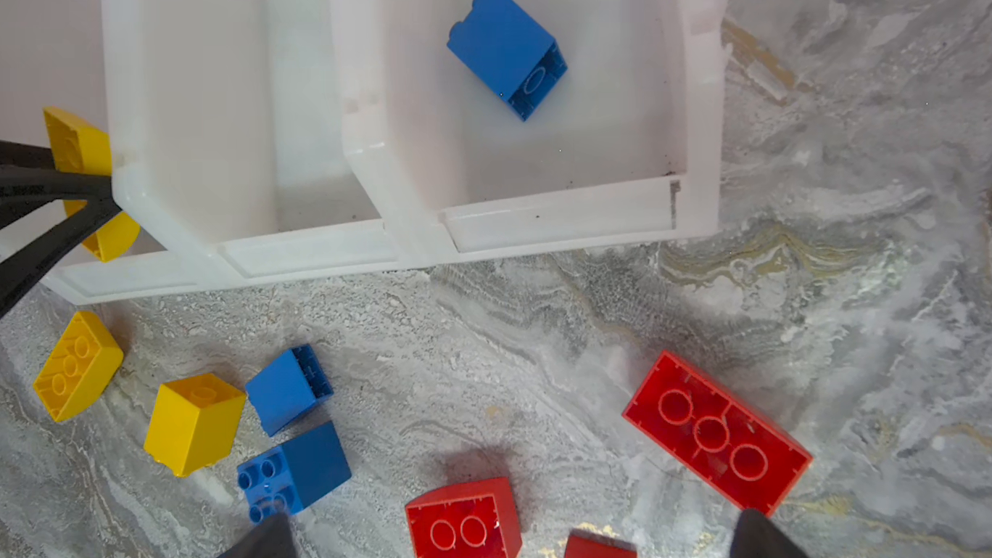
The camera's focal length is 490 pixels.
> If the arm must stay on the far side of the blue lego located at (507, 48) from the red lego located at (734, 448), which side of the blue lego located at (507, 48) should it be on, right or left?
Left.
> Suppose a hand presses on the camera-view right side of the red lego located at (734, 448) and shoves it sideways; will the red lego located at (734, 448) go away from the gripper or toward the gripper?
Toward the gripper.
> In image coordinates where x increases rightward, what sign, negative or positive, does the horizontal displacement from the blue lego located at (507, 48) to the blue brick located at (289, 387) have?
Negative.
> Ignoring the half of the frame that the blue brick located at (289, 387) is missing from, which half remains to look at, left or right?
Left.
